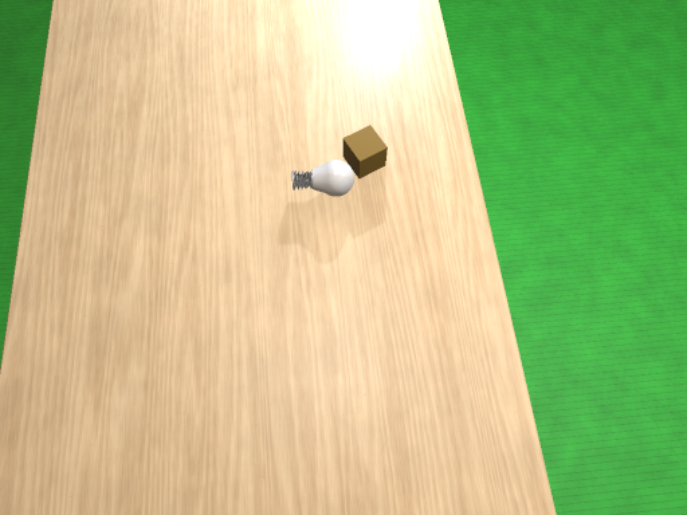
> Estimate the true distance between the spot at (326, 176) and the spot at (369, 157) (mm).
61
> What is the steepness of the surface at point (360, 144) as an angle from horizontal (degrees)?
0
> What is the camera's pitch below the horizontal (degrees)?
65
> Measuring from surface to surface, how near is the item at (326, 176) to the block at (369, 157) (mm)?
9
